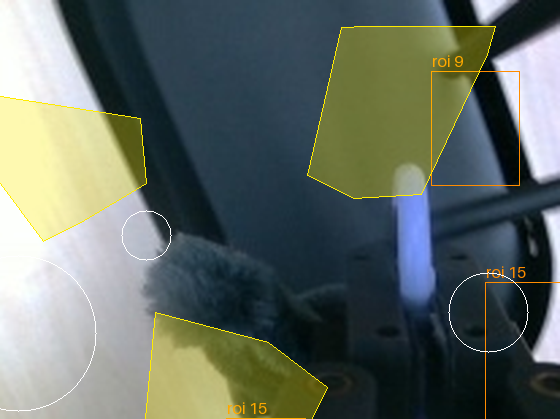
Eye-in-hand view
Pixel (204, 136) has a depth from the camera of 277 mm.
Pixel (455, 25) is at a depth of 252 mm.
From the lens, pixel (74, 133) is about 285 mm away.
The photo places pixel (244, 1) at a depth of 266 mm.
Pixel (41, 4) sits 278 mm from the camera.
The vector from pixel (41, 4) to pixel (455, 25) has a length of 181 mm.
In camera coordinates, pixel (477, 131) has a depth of 257 mm.
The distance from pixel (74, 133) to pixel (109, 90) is 26 mm.
